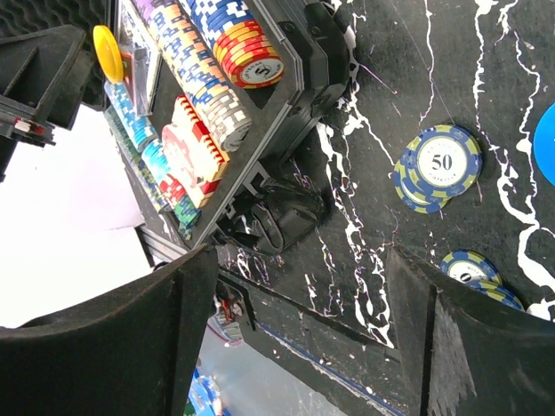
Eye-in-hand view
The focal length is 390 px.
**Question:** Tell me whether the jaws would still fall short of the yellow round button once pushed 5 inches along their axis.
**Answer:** yes

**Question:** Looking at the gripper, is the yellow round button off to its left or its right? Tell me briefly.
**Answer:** Left.

